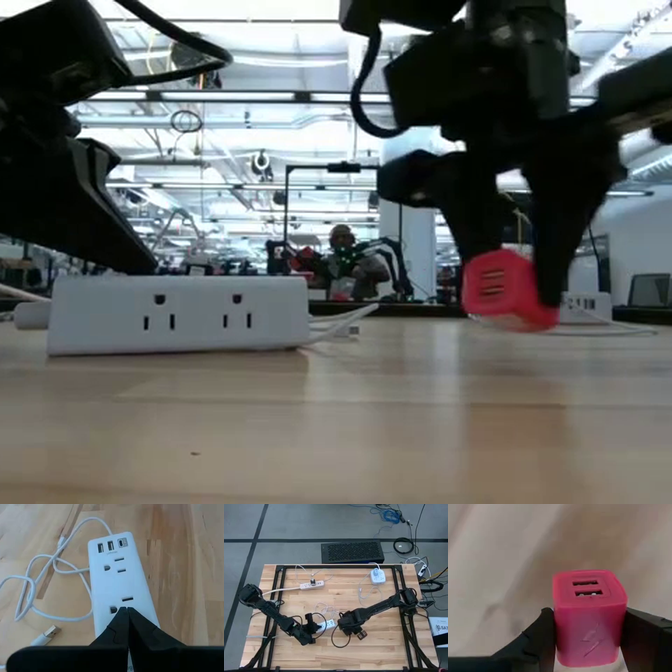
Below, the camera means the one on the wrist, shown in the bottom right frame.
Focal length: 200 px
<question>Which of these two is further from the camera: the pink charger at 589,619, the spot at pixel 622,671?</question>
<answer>The spot at pixel 622,671, it's more distant.</answer>
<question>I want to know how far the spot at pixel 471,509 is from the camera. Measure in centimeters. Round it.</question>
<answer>Approximately 12cm.</answer>
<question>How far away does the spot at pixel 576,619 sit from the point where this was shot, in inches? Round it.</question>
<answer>It's about 3in away.</answer>
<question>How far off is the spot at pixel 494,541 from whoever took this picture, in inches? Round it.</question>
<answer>It's about 5in away.</answer>
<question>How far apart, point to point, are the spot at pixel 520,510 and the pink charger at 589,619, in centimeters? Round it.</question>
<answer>8cm or so.</answer>
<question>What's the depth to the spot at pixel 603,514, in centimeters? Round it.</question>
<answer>12cm or so.</answer>
